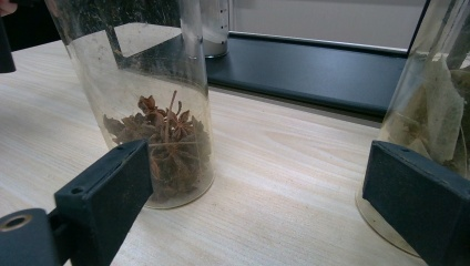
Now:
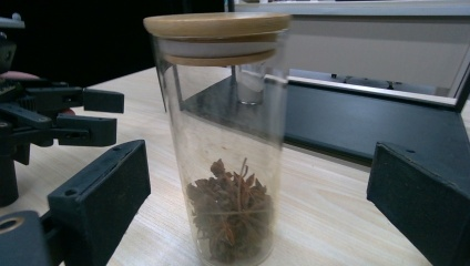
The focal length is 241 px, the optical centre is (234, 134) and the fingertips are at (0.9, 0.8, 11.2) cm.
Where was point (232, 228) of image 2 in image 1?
[158, 162]
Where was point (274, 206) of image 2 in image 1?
[209, 140]
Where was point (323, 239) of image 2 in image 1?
[263, 175]
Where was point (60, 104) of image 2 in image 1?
out of view
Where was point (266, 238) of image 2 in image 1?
[200, 174]
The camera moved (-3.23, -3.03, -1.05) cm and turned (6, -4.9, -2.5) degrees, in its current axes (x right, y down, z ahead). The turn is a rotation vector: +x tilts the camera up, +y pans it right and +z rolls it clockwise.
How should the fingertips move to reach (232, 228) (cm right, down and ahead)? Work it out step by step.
In image 1: (158, 162)
Lens distortion: small
Corrected for the turn = (158, 162) rotated by (-6, 4.9, 2.5) degrees = (177, 184)
Parallax in x = 177 - 232 = -55 px
Pixels from centre = 177 - 234 = -57 px
Depth = (focal length · move right - pixels from centre · move ahead) / parallax = (241 · (-3.23) - (-57) · (-1.05)) / (-55) = (-778.43 - 59.85) / (-55) = -838.28 / (-55) = 15.2 cm
Right of the camera = (x - centre x) · depth / focal length = (232 - 234) · 15.2 / 241 = -0.1 cm
Down from the camera = (y - centre y) · depth / focal length = (228 - 134) · 15.2 / 241 = 5.9 cm
Offset = (right, down, depth) - fingertips = (-0.1, 5.9, 15.2) - (0.9, 0.8, 11.2) = (-1.0, 5.1, 4.0) cm
Between the fingers? no
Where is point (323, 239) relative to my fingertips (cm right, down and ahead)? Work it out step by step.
In image 1: (263, 175)
Lens distortion: small
Corrected for the turn = (263, 175) rotated by (-6, 4.9, 2.5) degrees = (283, 204)
Parallax in x = 283 - 323 = -40 px
Pixels from centre = 283 - 234 = 49 px
Depth = (focal length · move right - pixels from centre · move ahead) / parallax = (241 · (-3.23) - 49 · (-1.05)) / (-40) = (-778.43 - (-51.45)) / (-40) = -726.98 / (-40) = 18.2 cm
Right of the camera = (x - centre x) · depth / focal length = (323 - 234) · 18.2 / 241 = 6.7 cm
Down from the camera = (y - centre y) · depth / focal length = (239 - 134) · 18.2 / 241 = 7.9 cm
Offset = (right, down, depth) - fingertips = (6.7, 7.9, 18.2) - (0.9, 0.8, 11.2) = (5.8, 7.1, 7.0) cm
Between the fingers? no
